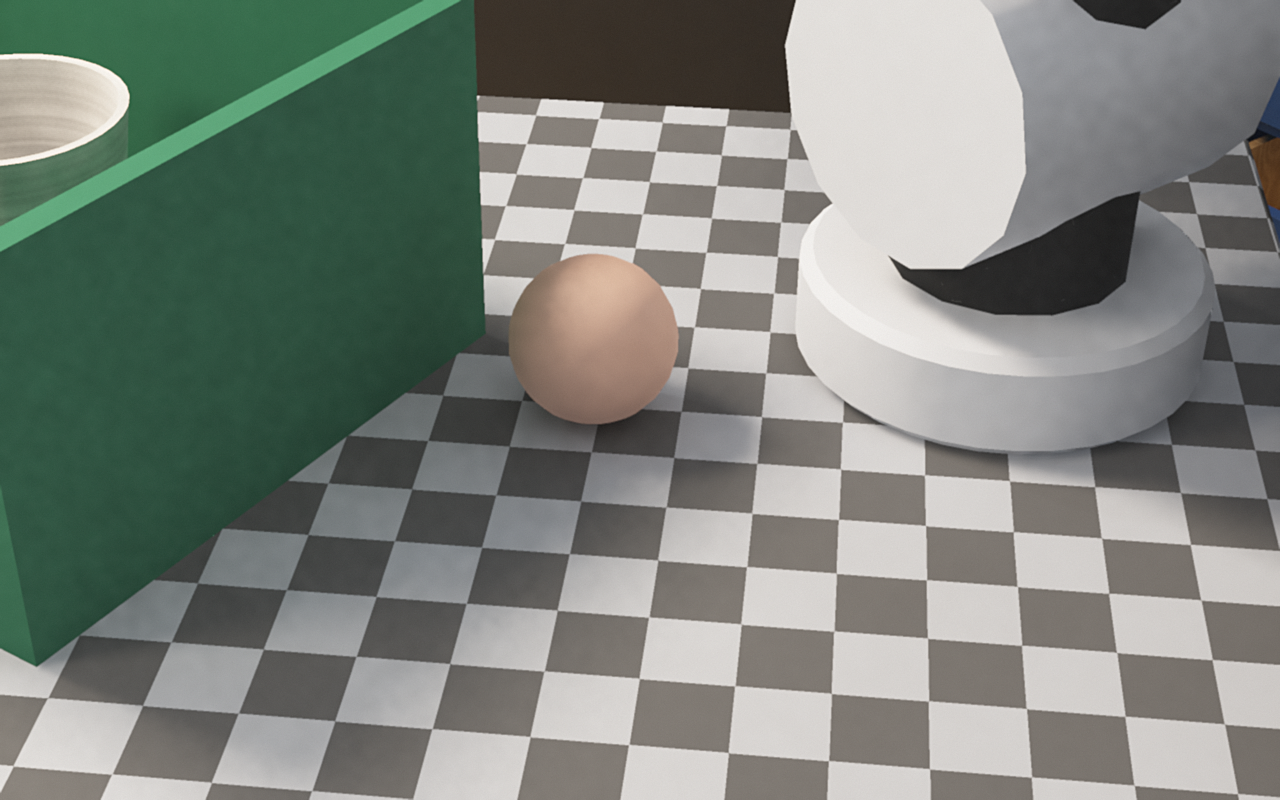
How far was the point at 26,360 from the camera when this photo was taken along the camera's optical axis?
508 mm

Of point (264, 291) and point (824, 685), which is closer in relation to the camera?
point (824, 685)

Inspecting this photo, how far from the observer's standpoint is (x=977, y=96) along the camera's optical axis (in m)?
0.57

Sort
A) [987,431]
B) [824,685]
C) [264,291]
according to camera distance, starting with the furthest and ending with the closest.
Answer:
[987,431] → [264,291] → [824,685]

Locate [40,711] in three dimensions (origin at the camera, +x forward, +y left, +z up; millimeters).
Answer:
(533, 154, -80)

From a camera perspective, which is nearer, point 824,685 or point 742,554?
point 824,685

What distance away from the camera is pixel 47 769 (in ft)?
1.69

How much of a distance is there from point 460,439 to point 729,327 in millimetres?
108

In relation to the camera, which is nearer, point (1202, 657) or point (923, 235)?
point (1202, 657)

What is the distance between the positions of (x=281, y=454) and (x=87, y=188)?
12.1 cm

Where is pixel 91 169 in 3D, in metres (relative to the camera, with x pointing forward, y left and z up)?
(0.628, 0.166, 0.070)

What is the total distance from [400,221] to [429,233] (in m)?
0.02

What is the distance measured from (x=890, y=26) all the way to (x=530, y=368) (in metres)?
0.14

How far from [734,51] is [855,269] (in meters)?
0.48

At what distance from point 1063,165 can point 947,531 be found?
0.11 metres

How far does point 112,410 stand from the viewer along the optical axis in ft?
1.77

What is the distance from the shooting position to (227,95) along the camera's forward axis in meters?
0.69

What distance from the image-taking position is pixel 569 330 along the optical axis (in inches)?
24.05

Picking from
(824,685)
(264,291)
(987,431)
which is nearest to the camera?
(824,685)

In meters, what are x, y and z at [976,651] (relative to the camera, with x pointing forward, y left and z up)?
(0.557, -0.090, -0.068)

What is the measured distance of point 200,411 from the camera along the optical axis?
57.2 cm

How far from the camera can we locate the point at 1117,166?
59.7cm

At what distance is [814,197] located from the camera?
76.9 cm
